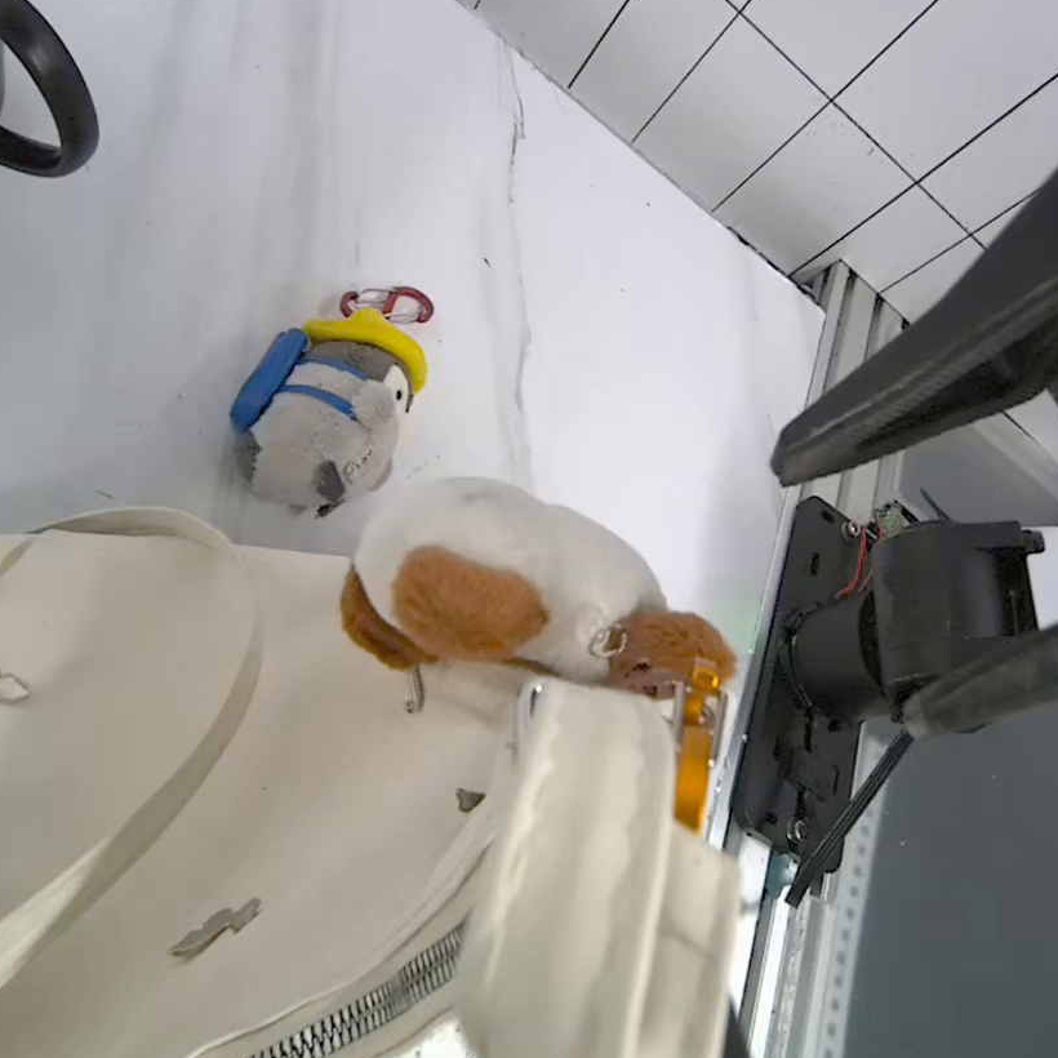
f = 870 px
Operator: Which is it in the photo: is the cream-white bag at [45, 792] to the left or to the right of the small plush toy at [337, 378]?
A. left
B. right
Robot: A
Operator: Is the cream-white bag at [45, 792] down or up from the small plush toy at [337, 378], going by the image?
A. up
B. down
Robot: B
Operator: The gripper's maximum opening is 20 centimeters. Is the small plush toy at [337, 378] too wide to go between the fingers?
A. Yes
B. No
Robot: B
